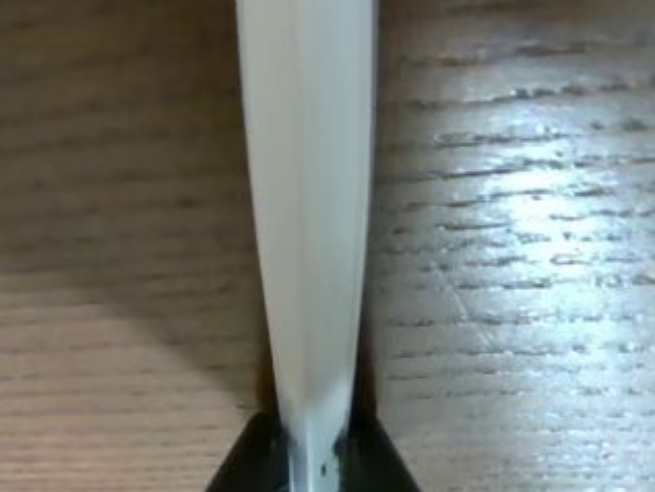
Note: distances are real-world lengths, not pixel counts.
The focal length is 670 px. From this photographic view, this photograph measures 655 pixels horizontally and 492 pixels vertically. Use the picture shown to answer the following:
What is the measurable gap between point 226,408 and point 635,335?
5.3cm

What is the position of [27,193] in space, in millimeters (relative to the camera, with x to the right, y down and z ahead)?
(-32, -6, 71)

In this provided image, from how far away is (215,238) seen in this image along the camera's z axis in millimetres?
74

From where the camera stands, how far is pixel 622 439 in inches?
3.68

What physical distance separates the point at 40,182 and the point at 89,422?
0.144 ft

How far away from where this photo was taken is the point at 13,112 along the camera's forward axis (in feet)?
0.211

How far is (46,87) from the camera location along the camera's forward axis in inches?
2.45

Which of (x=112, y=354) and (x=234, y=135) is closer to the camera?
(x=234, y=135)

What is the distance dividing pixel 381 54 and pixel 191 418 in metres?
0.061

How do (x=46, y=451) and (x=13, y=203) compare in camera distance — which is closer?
(x=13, y=203)

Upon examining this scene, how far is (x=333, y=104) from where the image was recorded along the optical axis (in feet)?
0.203

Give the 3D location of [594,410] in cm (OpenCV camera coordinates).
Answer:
(3.5, 2.1, 9.0)

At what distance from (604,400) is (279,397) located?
42 millimetres

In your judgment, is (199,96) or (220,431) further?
(220,431)

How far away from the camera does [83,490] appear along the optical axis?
112 millimetres

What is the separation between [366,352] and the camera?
84mm

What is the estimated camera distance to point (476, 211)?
0.227 ft

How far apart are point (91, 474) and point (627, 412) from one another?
81 mm

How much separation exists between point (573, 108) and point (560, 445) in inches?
2.11

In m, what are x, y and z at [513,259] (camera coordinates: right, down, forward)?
(0.020, 0.001, 0.073)

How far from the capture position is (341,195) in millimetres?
69
